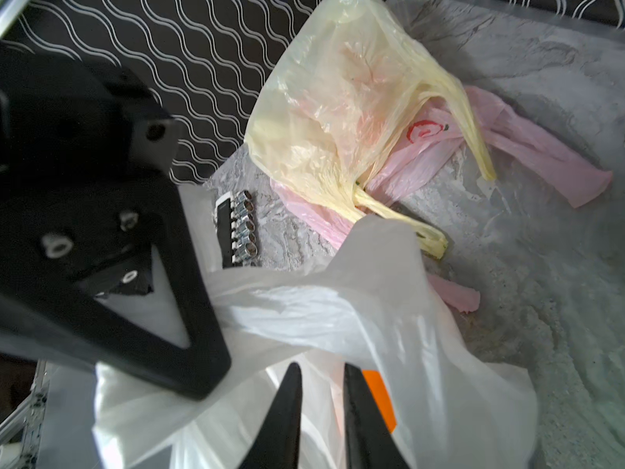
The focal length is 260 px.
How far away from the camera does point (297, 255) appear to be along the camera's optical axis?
17.27 inches

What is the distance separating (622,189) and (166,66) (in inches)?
28.96

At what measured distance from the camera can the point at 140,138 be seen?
96mm

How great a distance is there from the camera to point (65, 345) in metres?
0.081

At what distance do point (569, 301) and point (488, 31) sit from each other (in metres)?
0.401

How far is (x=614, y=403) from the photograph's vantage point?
21.1cm

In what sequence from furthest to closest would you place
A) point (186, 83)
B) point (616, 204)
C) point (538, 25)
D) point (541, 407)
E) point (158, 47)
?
point (186, 83), point (158, 47), point (538, 25), point (616, 204), point (541, 407)

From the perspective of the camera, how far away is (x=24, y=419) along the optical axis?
25.38 inches

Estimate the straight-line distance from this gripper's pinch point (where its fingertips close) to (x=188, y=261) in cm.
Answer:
6.7

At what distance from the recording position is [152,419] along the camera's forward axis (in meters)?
0.083

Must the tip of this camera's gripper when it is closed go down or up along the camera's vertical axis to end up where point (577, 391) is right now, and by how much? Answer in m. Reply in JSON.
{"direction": "down", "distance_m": 0.081}

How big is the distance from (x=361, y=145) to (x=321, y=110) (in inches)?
4.51

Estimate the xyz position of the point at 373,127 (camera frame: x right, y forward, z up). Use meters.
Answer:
(0.092, 0.388, 0.149)

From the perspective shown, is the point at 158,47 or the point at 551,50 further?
the point at 158,47

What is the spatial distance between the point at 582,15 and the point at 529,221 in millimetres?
320

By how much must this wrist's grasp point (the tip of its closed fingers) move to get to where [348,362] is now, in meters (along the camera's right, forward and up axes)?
(0.010, 0.008, 0.002)

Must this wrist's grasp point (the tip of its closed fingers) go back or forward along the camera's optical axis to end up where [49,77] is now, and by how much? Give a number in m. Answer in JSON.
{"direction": "back", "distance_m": 0.017}

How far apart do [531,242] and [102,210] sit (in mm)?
366

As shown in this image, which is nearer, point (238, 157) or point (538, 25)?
point (538, 25)

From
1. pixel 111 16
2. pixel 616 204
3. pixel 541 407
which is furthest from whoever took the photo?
pixel 111 16

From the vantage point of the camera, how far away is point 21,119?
74mm

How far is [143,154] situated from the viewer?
0.102 m

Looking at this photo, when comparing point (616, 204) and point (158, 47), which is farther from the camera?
point (158, 47)

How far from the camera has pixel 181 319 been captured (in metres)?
0.098

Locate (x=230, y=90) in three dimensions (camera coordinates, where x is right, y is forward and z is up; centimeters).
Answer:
(-19.4, 62.7, 31.8)

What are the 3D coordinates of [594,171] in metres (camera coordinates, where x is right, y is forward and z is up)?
(0.309, 0.272, 0.064)
